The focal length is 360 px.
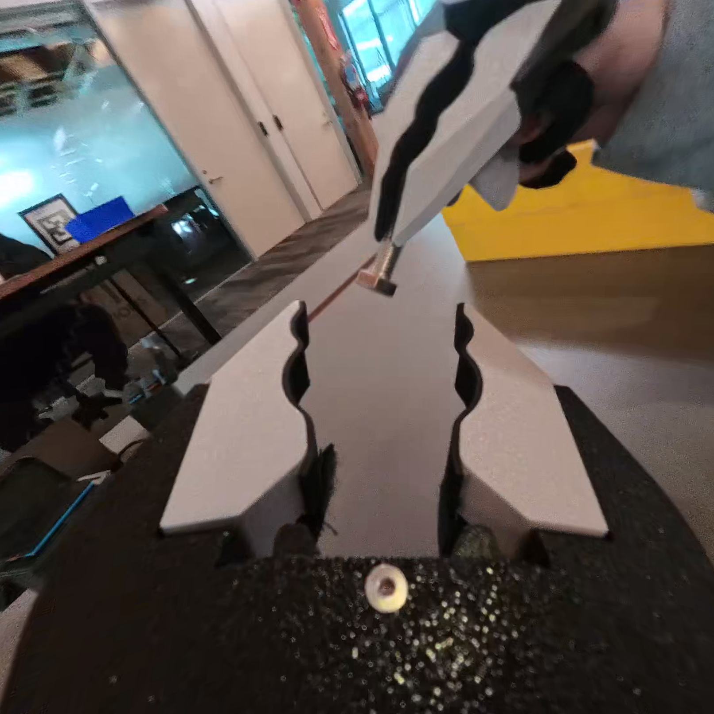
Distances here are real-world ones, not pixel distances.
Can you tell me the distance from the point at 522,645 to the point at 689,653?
0.077 ft

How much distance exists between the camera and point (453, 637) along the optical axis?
0.151 feet

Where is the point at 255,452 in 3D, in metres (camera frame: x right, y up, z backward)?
(-0.020, -0.019, -0.076)

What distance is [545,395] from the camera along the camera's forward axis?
0.281 feet

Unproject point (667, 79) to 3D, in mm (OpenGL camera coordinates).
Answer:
(143, 128, -147)

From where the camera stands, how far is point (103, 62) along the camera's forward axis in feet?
10.188

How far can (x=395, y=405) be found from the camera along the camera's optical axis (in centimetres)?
29.1

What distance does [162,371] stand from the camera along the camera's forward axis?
1.331 ft

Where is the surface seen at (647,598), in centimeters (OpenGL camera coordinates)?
(4.3, -3.5, -5.1)

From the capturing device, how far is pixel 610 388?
21.2cm

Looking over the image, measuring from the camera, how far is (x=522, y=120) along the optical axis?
0.125 meters

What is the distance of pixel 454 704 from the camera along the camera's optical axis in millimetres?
41

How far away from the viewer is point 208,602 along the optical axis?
0.169 ft

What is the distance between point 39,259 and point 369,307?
83.63 inches

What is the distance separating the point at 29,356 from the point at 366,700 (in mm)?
1713

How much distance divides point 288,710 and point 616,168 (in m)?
0.257

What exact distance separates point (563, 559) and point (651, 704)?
0.059 ft

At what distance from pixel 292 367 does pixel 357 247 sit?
60.6cm
